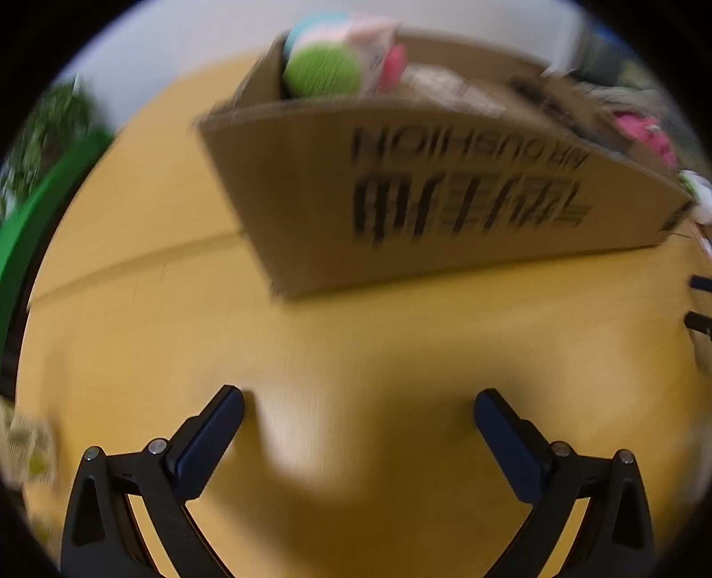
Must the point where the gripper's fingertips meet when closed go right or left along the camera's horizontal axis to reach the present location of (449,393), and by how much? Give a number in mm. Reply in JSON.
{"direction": "right", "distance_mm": 47}

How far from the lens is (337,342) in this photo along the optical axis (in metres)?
0.143

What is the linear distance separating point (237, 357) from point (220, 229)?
10.5 centimetres

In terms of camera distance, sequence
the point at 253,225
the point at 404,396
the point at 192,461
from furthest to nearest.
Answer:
the point at 404,396 > the point at 253,225 > the point at 192,461

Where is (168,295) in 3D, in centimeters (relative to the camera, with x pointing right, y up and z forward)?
(-13.5, 0.8, 16.0)

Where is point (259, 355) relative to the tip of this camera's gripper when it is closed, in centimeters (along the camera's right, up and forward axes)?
(-5.3, 0.8, 0.9)

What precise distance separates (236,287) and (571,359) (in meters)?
0.221

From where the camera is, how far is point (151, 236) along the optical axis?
0.188 meters

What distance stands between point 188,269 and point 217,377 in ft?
0.287

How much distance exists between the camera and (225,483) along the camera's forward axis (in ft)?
0.349

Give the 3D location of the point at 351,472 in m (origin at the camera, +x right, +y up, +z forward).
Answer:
(-0.003, -0.078, 0.112)

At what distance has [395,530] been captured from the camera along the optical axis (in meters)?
0.097

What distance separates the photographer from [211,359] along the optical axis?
0.455 feet

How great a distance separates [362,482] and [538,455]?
0.267ft

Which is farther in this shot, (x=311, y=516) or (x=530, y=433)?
(x=311, y=516)

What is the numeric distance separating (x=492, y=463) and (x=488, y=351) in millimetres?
62

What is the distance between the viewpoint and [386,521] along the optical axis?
10.0cm

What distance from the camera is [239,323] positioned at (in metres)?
0.149

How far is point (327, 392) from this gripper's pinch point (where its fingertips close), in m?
0.017

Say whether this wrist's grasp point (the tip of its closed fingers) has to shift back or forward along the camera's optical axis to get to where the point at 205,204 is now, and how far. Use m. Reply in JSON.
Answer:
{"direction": "forward", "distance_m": 0.068}

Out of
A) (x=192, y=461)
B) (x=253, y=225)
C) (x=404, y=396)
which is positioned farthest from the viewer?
(x=404, y=396)

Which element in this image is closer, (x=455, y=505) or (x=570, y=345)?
(x=455, y=505)

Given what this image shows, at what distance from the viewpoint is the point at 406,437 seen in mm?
120

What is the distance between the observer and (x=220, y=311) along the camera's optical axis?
15.3cm

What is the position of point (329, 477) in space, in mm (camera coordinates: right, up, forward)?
(-14, -81, 111)

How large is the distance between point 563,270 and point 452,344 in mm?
119

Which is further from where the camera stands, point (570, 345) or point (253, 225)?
point (570, 345)
